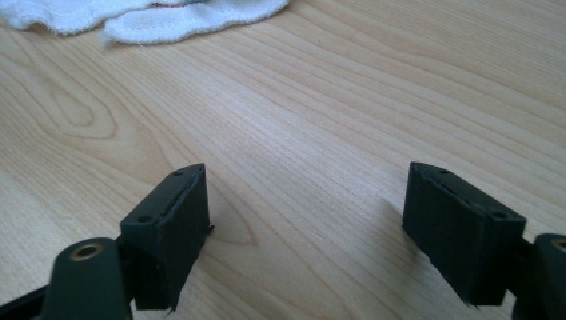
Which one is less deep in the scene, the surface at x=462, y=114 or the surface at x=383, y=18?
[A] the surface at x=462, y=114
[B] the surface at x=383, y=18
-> A
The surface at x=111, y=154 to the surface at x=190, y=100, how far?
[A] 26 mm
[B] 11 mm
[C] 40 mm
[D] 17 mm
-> C
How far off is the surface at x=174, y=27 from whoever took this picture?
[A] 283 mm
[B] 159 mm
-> B
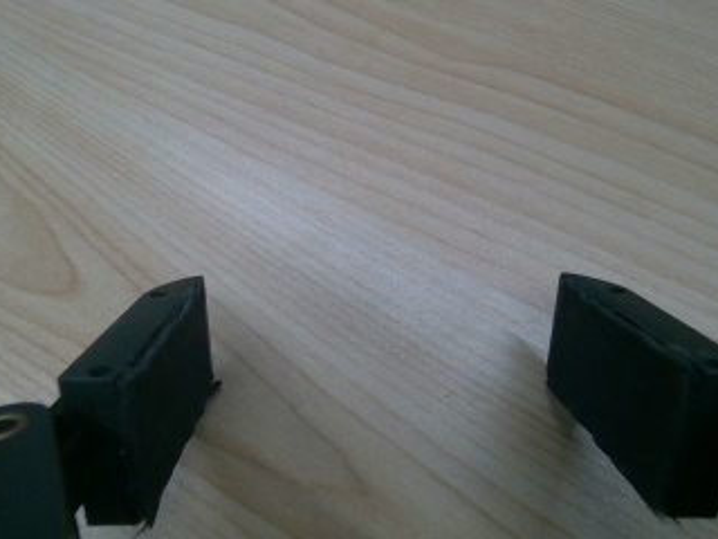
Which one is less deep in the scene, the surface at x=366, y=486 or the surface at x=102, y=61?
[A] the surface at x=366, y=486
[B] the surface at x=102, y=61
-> A
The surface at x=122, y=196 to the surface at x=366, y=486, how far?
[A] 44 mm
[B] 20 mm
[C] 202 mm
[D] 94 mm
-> D
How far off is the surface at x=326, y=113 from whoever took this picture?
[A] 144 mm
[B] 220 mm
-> A
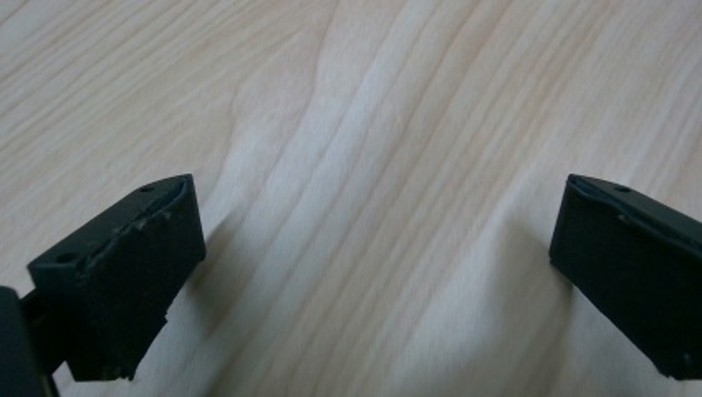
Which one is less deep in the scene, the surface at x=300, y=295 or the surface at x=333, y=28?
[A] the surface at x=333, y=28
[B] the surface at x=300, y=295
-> B
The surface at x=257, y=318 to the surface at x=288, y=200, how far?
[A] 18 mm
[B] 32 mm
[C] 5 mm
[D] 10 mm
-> B
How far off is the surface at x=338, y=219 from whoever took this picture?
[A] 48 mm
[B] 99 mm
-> B
